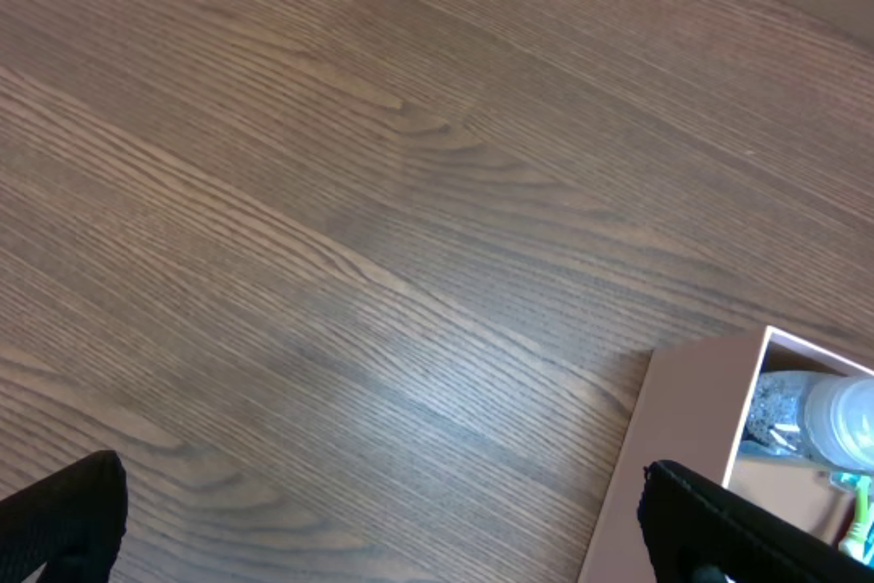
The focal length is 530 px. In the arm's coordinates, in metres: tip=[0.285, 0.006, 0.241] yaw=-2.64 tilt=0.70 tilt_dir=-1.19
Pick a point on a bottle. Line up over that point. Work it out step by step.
Bottle: pixel (824, 418)
Where the gripper would land: (345, 437)
Offset right in the image ≈ 0.218 m
Offset up in the image ≈ 0.014 m
Image right, in the arm's axes = (cos(yaw), sin(yaw)) = (cos(-2.64), sin(-2.64)) = (-0.877, -0.481)
Image up, in the arm's axes = (-sin(yaw), cos(yaw)) = (0.481, -0.877)
Move = offset right × image right + offset up × image up = 0.218 × (-0.877, -0.481) + 0.014 × (0.481, -0.877) = (-0.184, -0.117) m
New position = tip + move = (0.285, 0.006) + (-0.184, -0.117) = (0.101, -0.111) m
Length of the move = √((-0.184)² + (-0.117)²) = 0.218 m
Lined up before moving (within 0.02 m)? 0.218 ≥ 0.02, so no
